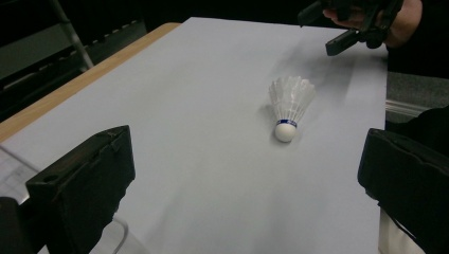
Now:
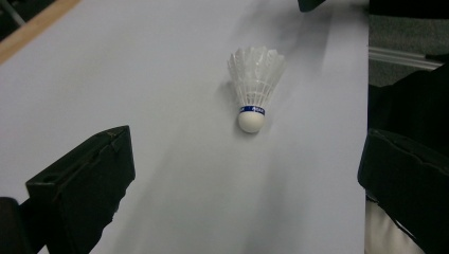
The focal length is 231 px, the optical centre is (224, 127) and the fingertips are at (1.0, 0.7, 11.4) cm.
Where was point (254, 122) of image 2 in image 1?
[288, 132]
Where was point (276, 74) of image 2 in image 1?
[308, 98]
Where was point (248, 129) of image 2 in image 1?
[282, 138]
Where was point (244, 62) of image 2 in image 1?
[282, 87]
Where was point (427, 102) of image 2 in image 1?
[438, 129]
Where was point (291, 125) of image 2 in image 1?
[318, 139]
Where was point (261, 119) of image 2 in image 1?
[293, 130]
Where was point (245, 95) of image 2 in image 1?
[281, 112]
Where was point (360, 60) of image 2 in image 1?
[378, 96]
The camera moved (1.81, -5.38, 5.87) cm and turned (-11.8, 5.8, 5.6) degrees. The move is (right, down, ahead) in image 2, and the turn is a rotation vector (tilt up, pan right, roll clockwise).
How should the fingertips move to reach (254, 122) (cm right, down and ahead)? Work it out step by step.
Same point in image 1: (288, 132)
Lens distortion: small
With the camera's turn undone = (288, 132) rotated by (11.8, -5.8, -5.6) degrees = (262, 79)
Disparity in y = 79 − 122 = -43 px
Pixels from centre = 79 − 127 = -48 px
Depth = (focal length × move down − pixels from centre × move ahead) ÷ disparity = (231 × (-5.38) − (-48) × 5.87) ÷ (-43) = (-1242.78 − (-281.76)) ÷ (-43) = -961.02 ÷ (-43) = 22.3 cm
Right of the camera = (x − centre x) × depth ÷ focal length = (254 − 224) × 22.3 ÷ 231 = 2.9 cm
Down from the camera = (y − centre y) × depth ÷ focal length = (122 − 127) × 22.3 ÷ 231 = -0.5 cm
From the fingertips = (right, down, depth) − fingertips = (2.9, -0.5, 22.3) − (1.0, 0.7, 11.4) = (1.9, -1.2, 10.9) cm
Is that point where the fingertips would close? no
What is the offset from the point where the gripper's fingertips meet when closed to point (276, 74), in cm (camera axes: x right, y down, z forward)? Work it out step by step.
Same point in image 1: (308, 98)
Lens distortion: small
With the camera's turn undone = (308, 98) rotated by (11.8, -5.8, -5.6) degrees = (280, 42)
Disparity in y = 42 − 74 = -32 px
Pixels from centre = 42 − 127 = -85 px
Depth = (focal length × move down − pixels from centre × move ahead) ÷ disparity = (231 × (-5.38) − (-85) × 5.87) ÷ (-32) = (-1242.78 − (-498.95)) ÷ (-32) = -743.83 ÷ (-32) = 23.2 cm
Right of the camera = (x − centre x) × depth ÷ focal length = (276 − 224) × 23.2 ÷ 231 = 5.2 cm
Down from the camera = (y − centre y) × depth ÷ focal length = (74 − 127) × 23.2 ÷ 231 = -5.3 cm
From the fingertips = (right, down, depth) − fingertips = (5.2, -5.3, 23.2) − (1.0, 0.7, 11.4) = (4.2, -6.0, 11.8) cm
Is that point where the fingertips would close? no
